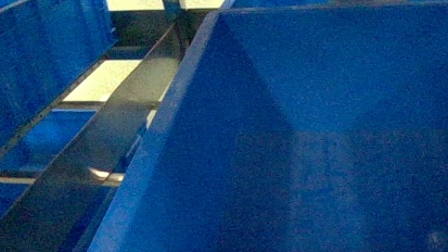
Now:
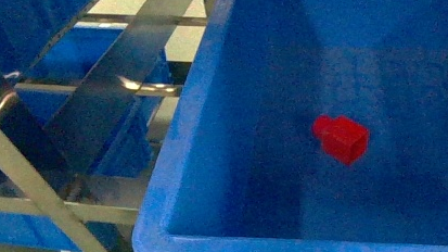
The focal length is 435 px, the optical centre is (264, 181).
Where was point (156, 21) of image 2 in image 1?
[129, 106]
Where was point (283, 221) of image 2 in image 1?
out of view
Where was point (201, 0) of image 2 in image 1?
hidden
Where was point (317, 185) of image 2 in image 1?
out of view
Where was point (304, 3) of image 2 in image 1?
[271, 91]
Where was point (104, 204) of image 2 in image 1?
out of view
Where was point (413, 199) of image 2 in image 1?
out of view
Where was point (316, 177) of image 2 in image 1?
out of view
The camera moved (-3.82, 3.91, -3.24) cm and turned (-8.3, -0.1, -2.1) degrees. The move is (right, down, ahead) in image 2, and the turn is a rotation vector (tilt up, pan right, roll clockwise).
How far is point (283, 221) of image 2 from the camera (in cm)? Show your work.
Match in image 1: out of view, so can't triangulate
Depth ≈ 42.2 cm
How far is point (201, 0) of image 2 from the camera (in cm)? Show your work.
Match in image 1: hidden, so can't triangulate
Depth ≈ 98.0 cm
